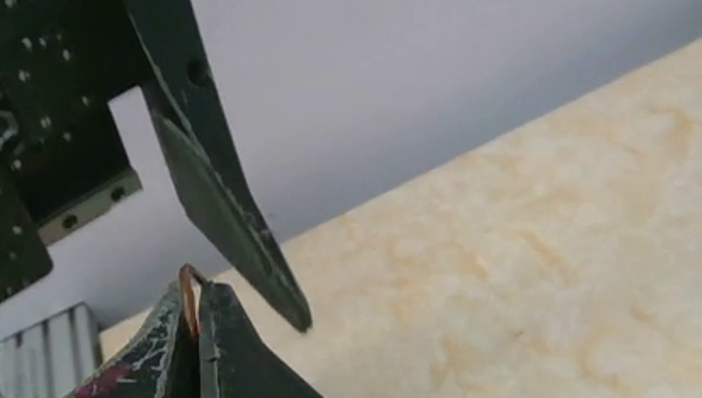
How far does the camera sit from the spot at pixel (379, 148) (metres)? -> It's 0.757m away.
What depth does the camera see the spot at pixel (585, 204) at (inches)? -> Estimated at 25.3in.
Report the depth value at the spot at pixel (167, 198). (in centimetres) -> 69.4cm or so.
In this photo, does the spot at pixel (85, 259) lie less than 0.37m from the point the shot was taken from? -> nope
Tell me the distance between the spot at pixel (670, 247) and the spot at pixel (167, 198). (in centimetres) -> About 42.5cm apart.
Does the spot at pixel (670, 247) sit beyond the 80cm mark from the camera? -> nope
